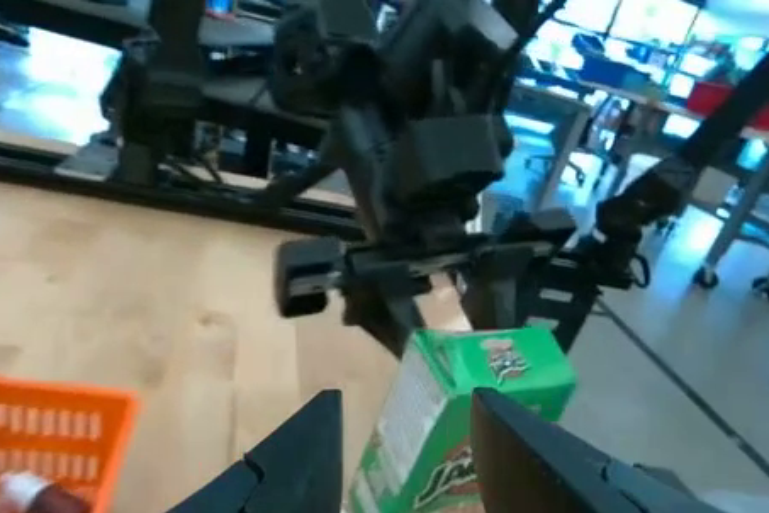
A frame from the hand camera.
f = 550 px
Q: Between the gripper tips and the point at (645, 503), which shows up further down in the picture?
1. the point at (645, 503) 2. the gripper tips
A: 1. the point at (645, 503)
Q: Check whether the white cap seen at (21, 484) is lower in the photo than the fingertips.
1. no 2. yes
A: 2. yes
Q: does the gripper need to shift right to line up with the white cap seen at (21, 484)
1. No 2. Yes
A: 1. No
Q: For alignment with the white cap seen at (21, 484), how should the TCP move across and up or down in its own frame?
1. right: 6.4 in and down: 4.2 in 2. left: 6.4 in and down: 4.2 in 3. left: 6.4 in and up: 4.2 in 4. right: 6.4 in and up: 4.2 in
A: 2. left: 6.4 in and down: 4.2 in
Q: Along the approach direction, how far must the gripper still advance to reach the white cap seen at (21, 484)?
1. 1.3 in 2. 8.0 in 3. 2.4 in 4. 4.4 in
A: 4. 4.4 in
